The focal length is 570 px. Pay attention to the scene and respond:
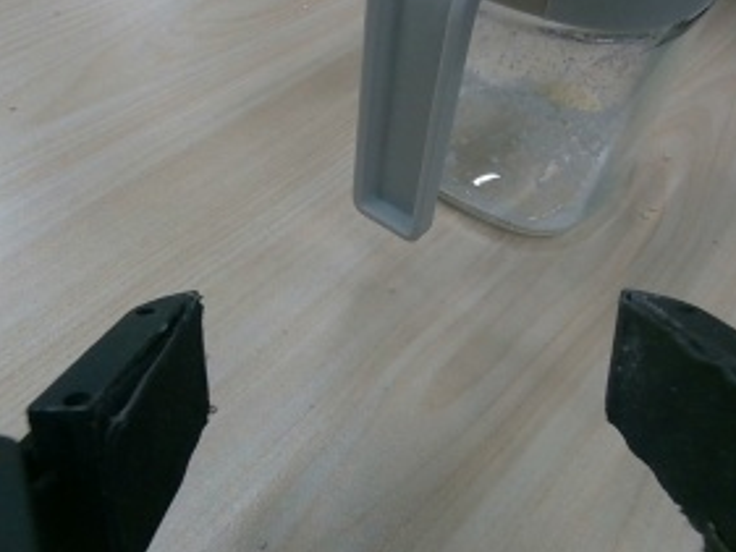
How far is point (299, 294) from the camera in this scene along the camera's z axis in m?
0.16

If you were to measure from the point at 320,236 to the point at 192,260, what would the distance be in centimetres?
3.9

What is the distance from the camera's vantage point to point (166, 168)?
0.20 metres

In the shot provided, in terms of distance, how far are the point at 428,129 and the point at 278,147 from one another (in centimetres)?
9.2

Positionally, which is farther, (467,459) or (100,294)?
(100,294)

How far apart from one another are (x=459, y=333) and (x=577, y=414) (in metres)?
0.04

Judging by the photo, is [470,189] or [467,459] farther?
[470,189]

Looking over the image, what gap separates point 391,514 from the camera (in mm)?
127

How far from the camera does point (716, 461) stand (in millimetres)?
71

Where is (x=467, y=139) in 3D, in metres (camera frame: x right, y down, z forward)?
(0.028, -0.039, 0.163)

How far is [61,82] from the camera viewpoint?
8.84 inches

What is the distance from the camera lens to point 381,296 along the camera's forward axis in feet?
0.54

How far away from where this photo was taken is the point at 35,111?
8.35 inches

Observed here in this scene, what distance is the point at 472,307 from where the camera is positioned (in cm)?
16.3

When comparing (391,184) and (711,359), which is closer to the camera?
(711,359)

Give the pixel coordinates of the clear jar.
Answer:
(556, 113)

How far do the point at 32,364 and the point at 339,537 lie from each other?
0.299 ft

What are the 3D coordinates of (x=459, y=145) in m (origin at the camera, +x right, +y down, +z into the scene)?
(0.026, -0.038, 0.165)
